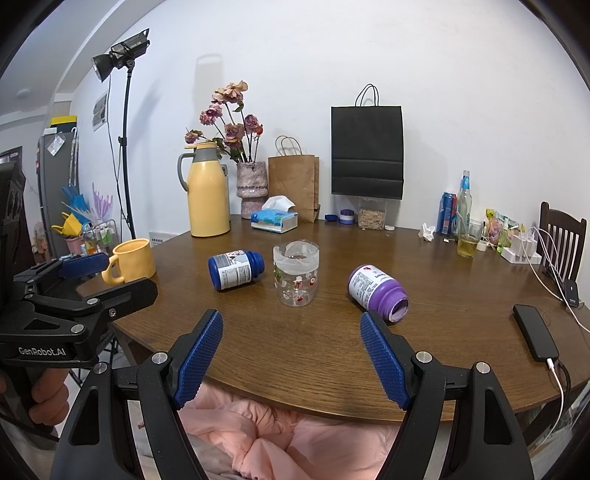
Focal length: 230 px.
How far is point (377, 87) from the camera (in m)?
0.663
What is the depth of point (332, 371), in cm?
23.2
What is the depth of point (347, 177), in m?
0.730
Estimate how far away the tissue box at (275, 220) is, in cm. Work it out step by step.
Physical span ≈ 16.1 cm
Edges: (250, 218), (297, 223)
Span in pixels = sqrt((297 - 250)^2 + (223 - 218)^2) = 47 px
Depth = focal length * physical span / span in pixels = 230 * 16.1 / 47 = 78.8 cm
